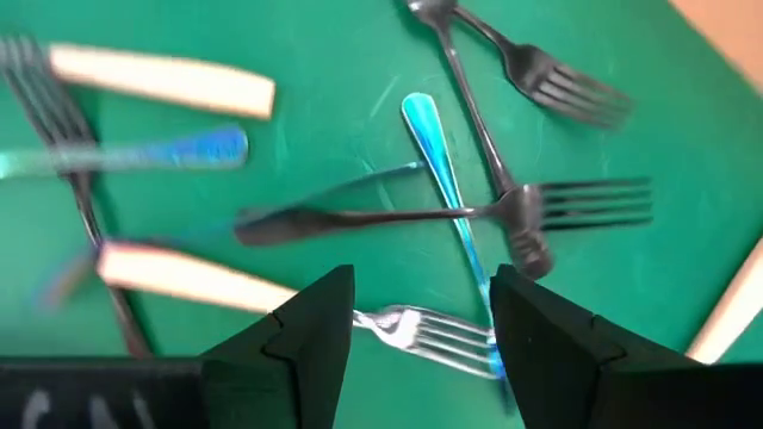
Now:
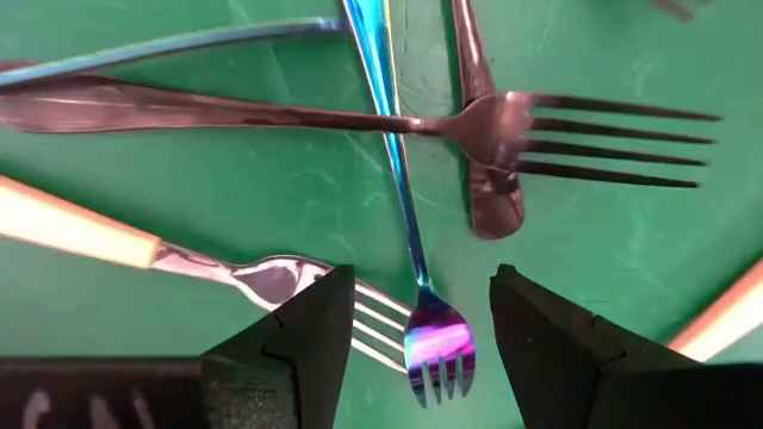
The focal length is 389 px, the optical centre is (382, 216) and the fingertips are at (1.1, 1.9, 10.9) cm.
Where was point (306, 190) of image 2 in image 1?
[409, 261]
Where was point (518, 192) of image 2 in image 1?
[545, 245]
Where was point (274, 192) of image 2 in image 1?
[389, 264]
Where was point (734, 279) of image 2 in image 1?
[722, 293]
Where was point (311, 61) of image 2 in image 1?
[406, 186]
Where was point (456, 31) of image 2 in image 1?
[486, 156]
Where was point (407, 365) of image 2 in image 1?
[494, 375]
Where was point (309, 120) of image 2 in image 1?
[407, 217]
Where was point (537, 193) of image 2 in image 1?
[557, 243]
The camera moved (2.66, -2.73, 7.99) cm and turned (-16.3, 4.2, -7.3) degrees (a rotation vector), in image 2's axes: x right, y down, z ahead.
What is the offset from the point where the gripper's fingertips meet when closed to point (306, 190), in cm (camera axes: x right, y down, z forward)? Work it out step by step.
Same point in image 1: (409, 261)
Lens distortion: small
Corrected for the turn = (409, 261) rotated by (16.3, -4.2, 7.3) degrees = (382, 151)
Disparity in x = 382 - 306 = 76 px
Pixels from centre = 382 - 382 = 0 px
Depth = (focal length · move right - pixels from centre · move ahead) / disparity = (389 · 2.66 - 0 · 7.99) / 76 = (1034.74 - 0) / 76 = 1034.74 / 76 = 13.6 cm
Right of the camera = (x - centre x) · depth / focal length = (306 - 382) · 13.6 / 389 = -2.7 cm
Down from the camera = (y - centre y) · depth / focal length = (190 - 216) · 13.6 / 389 = -0.9 cm
Offset = (right, down, depth) - fingertips = (-2.7, -0.9, 13.6) - (1.1, 1.9, 10.9) = (-3.8, -2.8, 2.7) cm
Between the fingers? no
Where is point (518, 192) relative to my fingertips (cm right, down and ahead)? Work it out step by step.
Same point in image 1: (545, 245)
Lens distortion: small
Corrected for the turn = (545, 245) rotated by (16.3, -4.2, 7.3) degrees = (516, 153)
Disparity in y = 153 - 192 = -39 px
Pixels from centre = 153 - 216 = -63 px
Depth = (focal length · move down - pixels from centre · move ahead) / disparity = (389 · (-2.73) - (-63) · 7.99) / (-39) = (-1061.97 - (-503.37)) / (-39) = -558.6 / (-39) = 14.3 cm
Right of the camera = (x - centre x) · depth / focal length = (518 - 382) · 14.3 / 389 = 5.0 cm
Down from the camera = (y - centre y) · depth / focal length = (192 - 216) · 14.3 / 389 = -0.9 cm
Offset = (right, down, depth) - fingertips = (5.0, -0.9, 14.3) - (1.1, 1.9, 10.9) = (3.9, -2.8, 3.4) cm
Between the fingers? no
